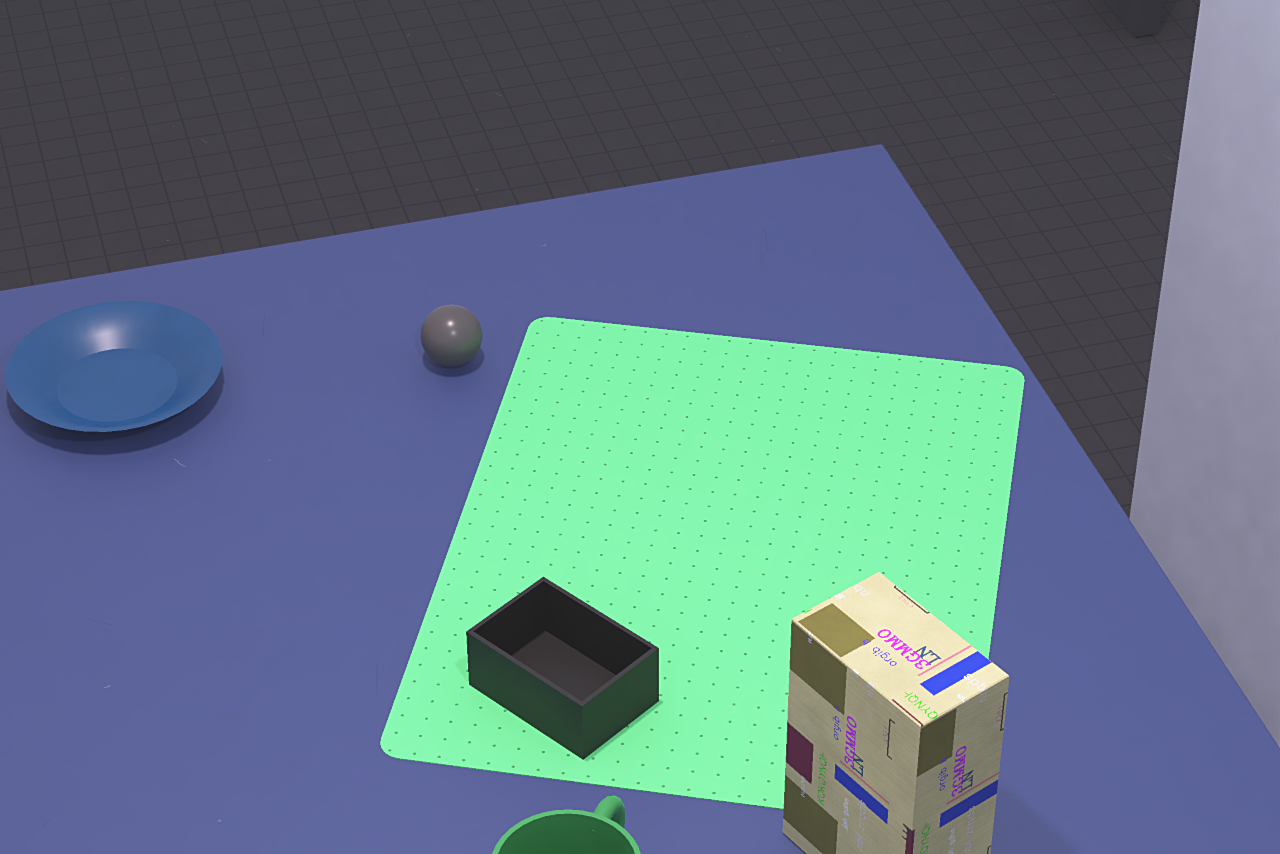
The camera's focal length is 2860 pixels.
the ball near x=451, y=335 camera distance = 1.95 m
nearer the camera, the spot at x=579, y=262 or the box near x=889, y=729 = the box near x=889, y=729
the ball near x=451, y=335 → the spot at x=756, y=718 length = 0.39 m
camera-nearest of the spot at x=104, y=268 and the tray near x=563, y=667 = the tray near x=563, y=667
